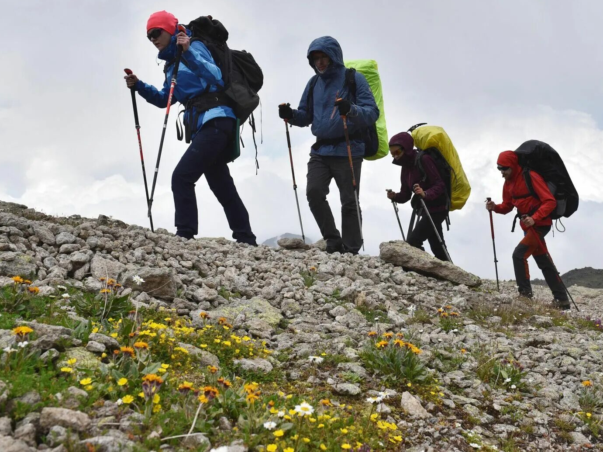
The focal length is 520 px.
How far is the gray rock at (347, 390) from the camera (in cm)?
419.9
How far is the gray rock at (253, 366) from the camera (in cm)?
435.9
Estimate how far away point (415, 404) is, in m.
4.055
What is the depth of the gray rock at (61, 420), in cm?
268.6
